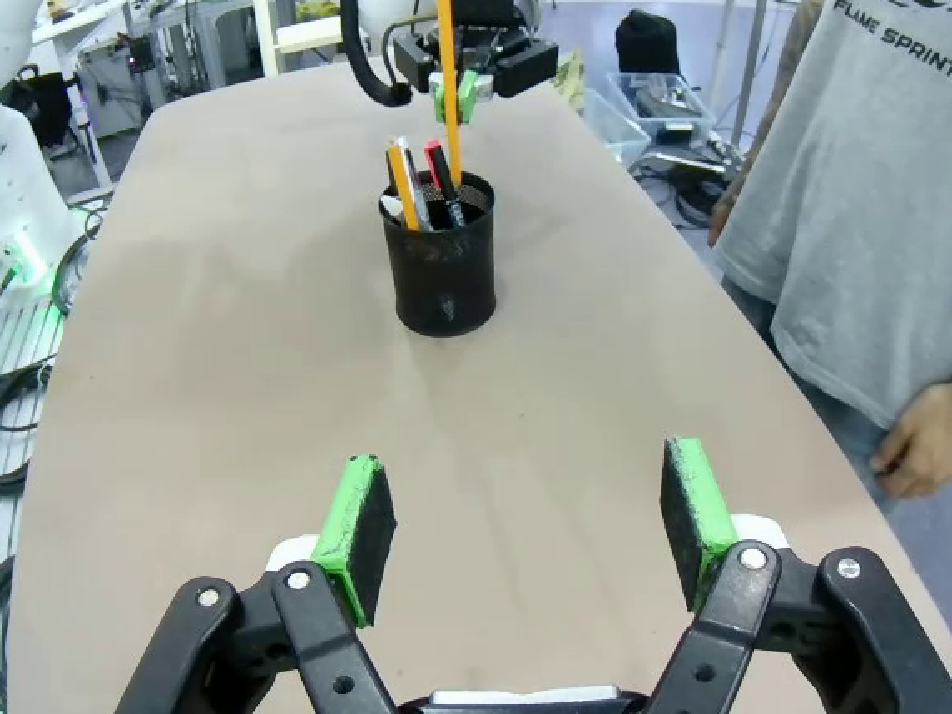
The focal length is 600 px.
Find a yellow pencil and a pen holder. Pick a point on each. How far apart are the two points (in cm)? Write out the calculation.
Yellow pencil: at (451, 105), depth ≈ 37.9 cm
Pen holder: at (443, 267), depth ≈ 40.5 cm
Offset across the image ≈ 10.6 cm
Depth offset = 40.5 - 37.9 = 2.6 cm
Distance = sqrt(offset across the image^2 + depth offset^2) = sqrt(10.6^2 + 2.6^2) = 10.9 cm
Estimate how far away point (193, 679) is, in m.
0.073
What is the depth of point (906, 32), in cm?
34.9
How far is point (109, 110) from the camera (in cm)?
246.0
